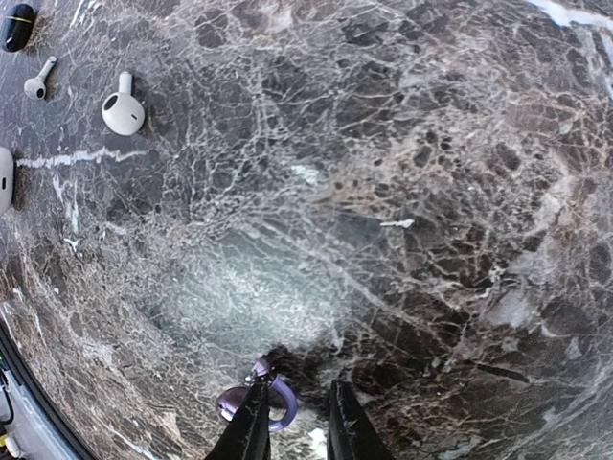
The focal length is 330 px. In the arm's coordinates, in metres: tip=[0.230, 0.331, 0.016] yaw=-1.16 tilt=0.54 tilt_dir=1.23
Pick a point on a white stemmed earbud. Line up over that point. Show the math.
White stemmed earbud: pixel (34, 88)
Where the gripper would land: (306, 387)
Error right in the picture ~ -0.185 m
Error up in the picture ~ 0.139 m
Picture right, in the arm's axes = (cos(yaw), sin(yaw)) = (cos(-1.16), sin(-1.16)) = (0.399, -0.917)
Picture up, in the arm's axes = (-sin(yaw), cos(yaw)) = (0.917, 0.399)
Move = error right * picture right + error up * picture up = -0.185 * (0.399, -0.917) + 0.139 * (0.917, 0.399) = (0.054, 0.225) m
New position = tip + move = (0.230, 0.331) + (0.054, 0.225) = (0.284, 0.556) m
Length of the move = sqrt(0.054**2 + 0.225**2) = 0.231 m
Lined up already (within 0.02 m)? 0.231 >= 0.02, so no
